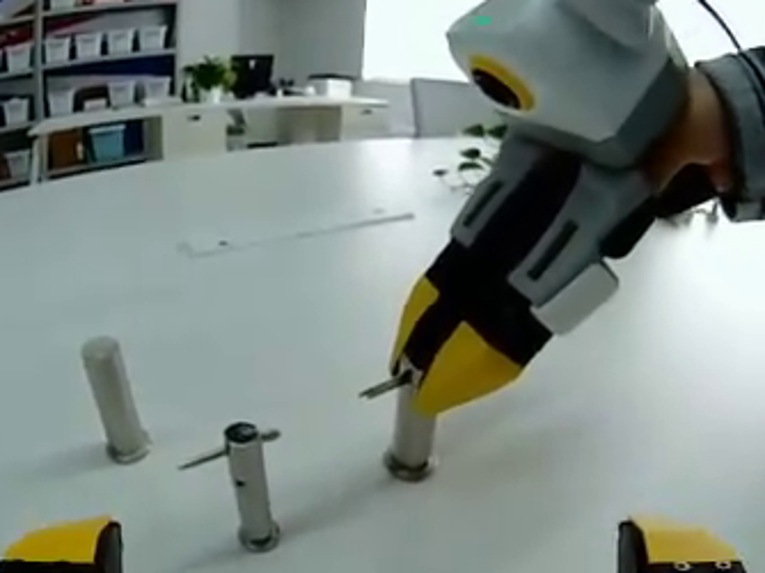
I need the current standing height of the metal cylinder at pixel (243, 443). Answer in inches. 2.5
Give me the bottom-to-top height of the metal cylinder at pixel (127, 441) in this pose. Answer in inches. 2.5
